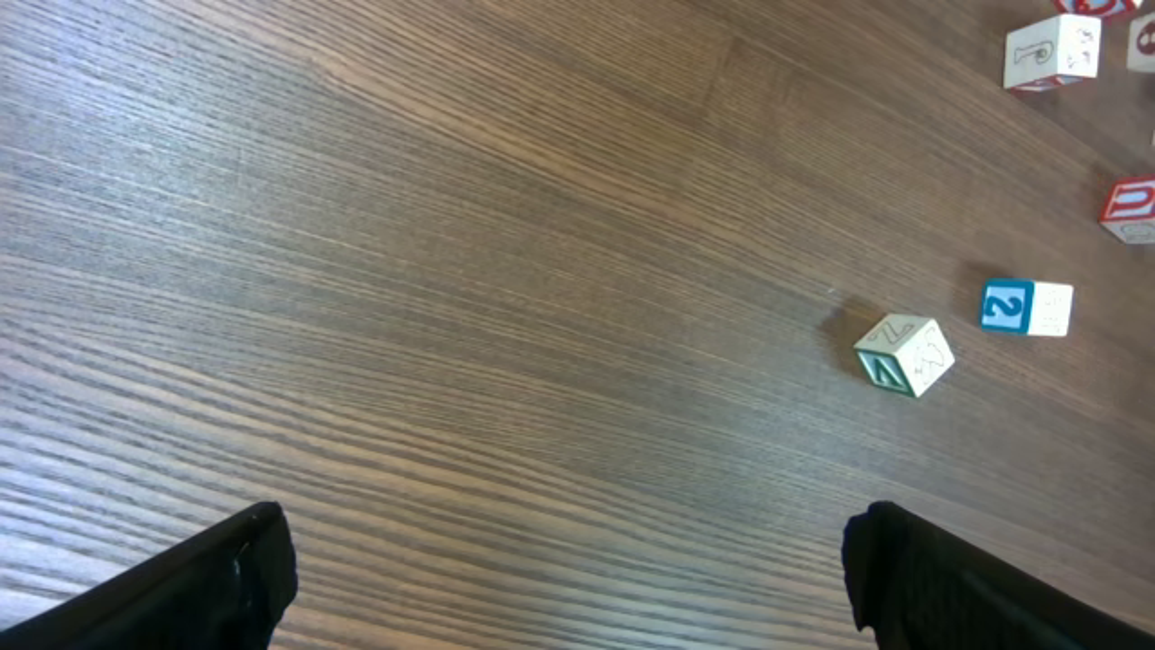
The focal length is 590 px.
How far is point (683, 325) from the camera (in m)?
0.286
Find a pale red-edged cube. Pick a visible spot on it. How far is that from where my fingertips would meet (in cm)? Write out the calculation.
Where the fingertips would meet: at (572, 533), depth: about 9.5 cm
Pale red-edged cube: at (1128, 210), depth: about 35.7 cm
Forward = object depth - fingertip depth = 35.7 - 9.5 = 26.2 cm
Right of the fingertips: about 34.0 cm
Down from the fingertips: about -10.5 cm
Total distance = sqrt(forward^2 + right^2 + down^2) = sqrt(26.2^2 + 34.0^2 + (-10.5)^2) = 44.2 cm
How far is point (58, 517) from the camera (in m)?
0.216
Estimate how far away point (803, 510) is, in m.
0.318
